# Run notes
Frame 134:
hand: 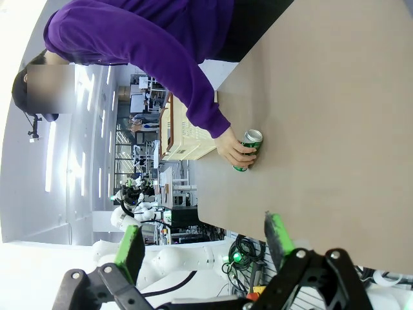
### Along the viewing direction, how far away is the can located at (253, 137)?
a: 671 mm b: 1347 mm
a

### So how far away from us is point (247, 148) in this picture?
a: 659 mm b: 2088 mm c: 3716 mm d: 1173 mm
a

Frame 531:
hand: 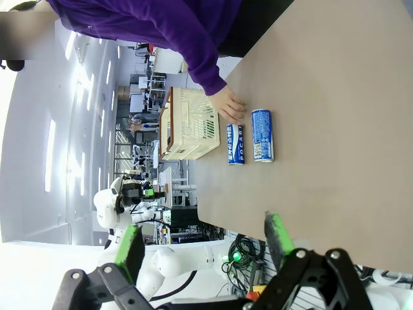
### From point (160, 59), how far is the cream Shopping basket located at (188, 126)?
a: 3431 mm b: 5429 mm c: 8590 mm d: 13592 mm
a

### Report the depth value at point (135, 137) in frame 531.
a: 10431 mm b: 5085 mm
b

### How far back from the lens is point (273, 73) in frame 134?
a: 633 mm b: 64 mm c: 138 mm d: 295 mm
a

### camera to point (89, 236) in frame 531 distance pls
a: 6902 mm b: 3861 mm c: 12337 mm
b

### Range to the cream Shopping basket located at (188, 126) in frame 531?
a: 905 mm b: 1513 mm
a

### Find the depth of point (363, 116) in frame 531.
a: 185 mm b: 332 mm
b

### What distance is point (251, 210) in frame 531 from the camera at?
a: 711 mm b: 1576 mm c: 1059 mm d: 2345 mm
a

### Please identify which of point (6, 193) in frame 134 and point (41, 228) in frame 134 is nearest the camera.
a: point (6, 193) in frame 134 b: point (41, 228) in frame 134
a

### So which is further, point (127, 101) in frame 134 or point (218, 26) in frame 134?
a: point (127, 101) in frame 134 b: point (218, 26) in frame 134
a

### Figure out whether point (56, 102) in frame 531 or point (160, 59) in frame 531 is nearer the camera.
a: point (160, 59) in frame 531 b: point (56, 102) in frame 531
b

